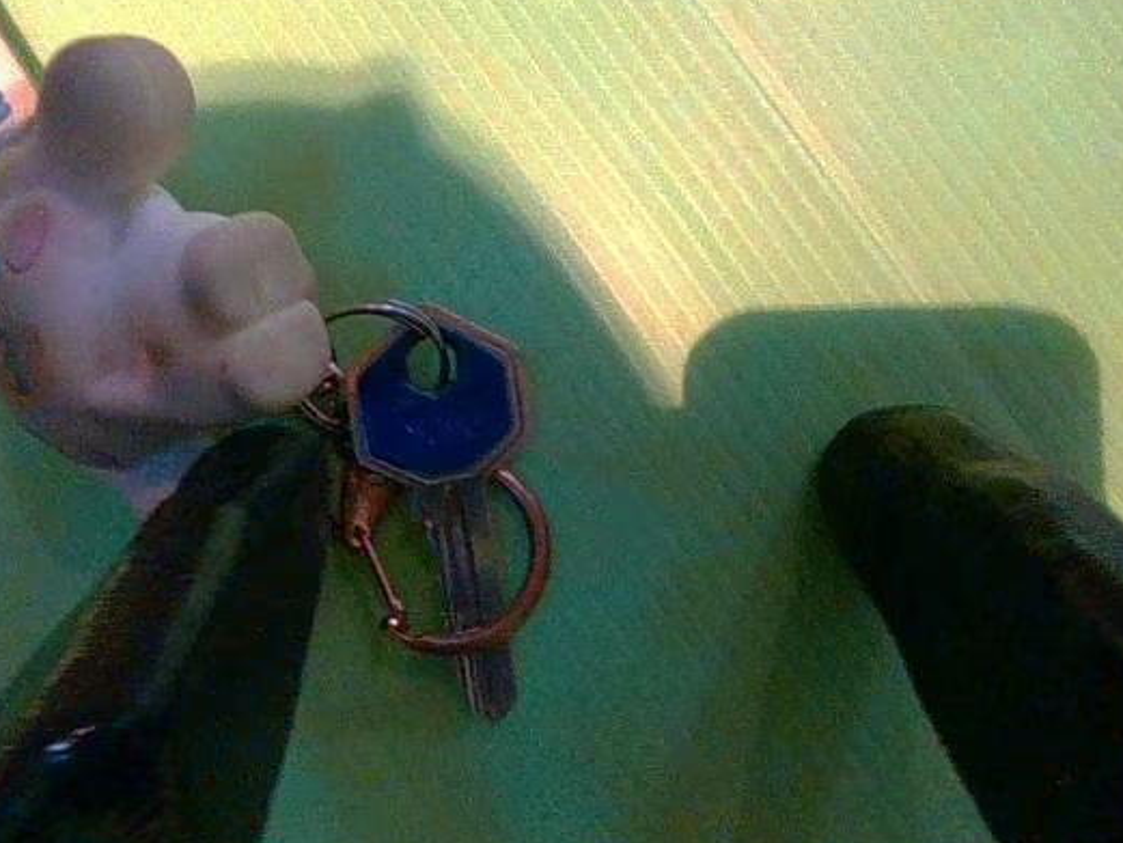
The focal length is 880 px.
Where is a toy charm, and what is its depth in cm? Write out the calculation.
Location: (119, 289)
Opposite edges: (24, 129), (221, 428)
Apparent span = sqrt((221 - 24)**2 + (428 - 129)**2) = 358 px
Physical span ~ 3.6 cm
Depth = focal length * physical span / apparent span = 880 * 3.6 / 358 = 8.8 cm
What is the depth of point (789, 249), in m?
0.102
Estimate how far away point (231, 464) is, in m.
0.087
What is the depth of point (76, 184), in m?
0.087
